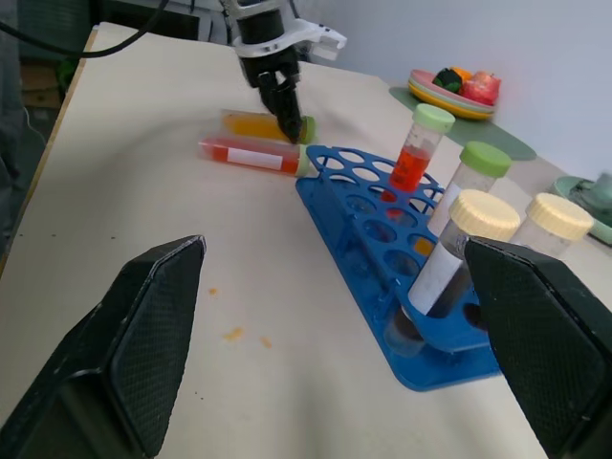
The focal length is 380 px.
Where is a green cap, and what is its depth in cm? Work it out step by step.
Location: (481, 157)
Edge pixels: (463, 148), (507, 170)
Apparent size = sqrt((507 - 463)^2 + (170 - 148)^2) = 49 px
Real size ≈ 3.6 cm
Distance = focal length * real size / apparent size = 380 * 3.6 / 49 = 27.9 cm
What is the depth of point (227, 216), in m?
0.328
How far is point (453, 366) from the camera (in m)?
0.254
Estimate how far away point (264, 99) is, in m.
0.422
